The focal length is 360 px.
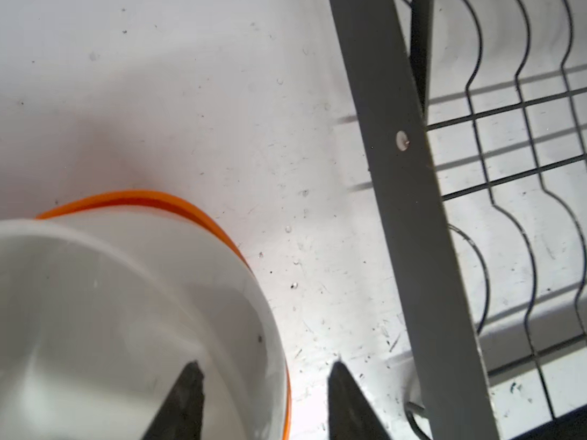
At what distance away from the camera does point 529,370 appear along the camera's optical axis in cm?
23.8

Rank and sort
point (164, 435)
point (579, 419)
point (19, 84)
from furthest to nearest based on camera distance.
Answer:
1. point (579, 419)
2. point (19, 84)
3. point (164, 435)

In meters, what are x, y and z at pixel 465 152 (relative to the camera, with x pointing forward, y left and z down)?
(0.226, -0.103, -0.040)

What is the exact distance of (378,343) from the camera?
219mm

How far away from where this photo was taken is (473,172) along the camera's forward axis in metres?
0.23

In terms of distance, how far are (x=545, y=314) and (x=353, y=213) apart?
0.422 feet

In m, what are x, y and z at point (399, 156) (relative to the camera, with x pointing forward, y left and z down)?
(0.161, -0.045, -0.027)

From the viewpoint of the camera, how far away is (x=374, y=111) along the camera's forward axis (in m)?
0.17

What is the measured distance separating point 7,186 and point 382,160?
184 millimetres

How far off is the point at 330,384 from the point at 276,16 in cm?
18.5

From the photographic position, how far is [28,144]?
0.17 m

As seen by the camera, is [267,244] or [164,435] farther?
[267,244]

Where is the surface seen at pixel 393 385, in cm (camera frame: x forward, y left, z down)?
(22.2, -5.5, 8.5)

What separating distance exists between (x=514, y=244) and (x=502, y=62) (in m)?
0.10

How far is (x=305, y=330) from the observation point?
208 millimetres

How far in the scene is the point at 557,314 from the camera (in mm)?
238

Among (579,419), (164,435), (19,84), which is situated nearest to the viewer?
(164,435)

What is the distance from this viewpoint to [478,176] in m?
0.23

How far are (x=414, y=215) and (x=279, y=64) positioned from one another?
0.11 metres

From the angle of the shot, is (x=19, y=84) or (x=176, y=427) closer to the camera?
(x=176, y=427)

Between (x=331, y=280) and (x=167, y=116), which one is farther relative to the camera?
(x=331, y=280)

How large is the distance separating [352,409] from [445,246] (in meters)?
0.09

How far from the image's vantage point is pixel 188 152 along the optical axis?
19.0 centimetres
